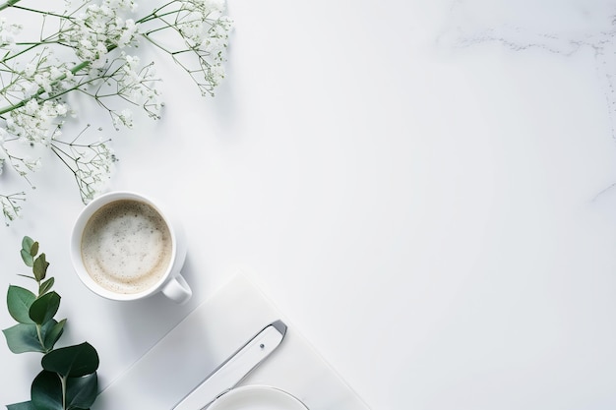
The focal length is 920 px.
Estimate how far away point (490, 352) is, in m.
0.786
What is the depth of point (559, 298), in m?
0.786
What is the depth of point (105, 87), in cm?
79.2
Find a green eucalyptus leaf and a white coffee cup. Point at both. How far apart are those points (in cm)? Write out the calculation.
Green eucalyptus leaf: pixel (72, 360), depth ≈ 75.8 cm
White coffee cup: pixel (129, 249), depth ≈ 76.0 cm
Difference in the image plane ≈ 10.3 cm
Depth difference = 76.0 - 75.8 = 0.2 cm
Distance = √(difference in the image plane² + depth difference²) = √(10.3² + 0.2²) = 10.3 cm
